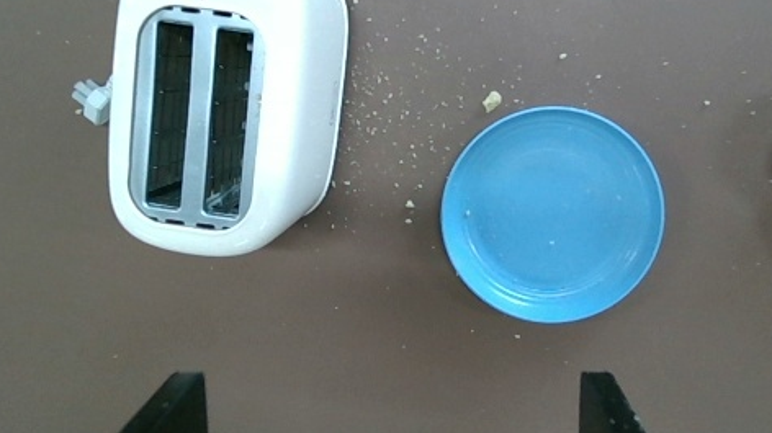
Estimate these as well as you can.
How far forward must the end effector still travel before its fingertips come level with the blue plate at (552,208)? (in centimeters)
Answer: In the pointing direction, the distance still to close between the jaws and the blue plate at (552,208) is 41.8cm.
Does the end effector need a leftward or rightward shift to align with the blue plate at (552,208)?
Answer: Horizontally, the blue plate at (552,208) is offset from the gripper to the right.
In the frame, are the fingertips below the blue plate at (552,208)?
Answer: Yes.
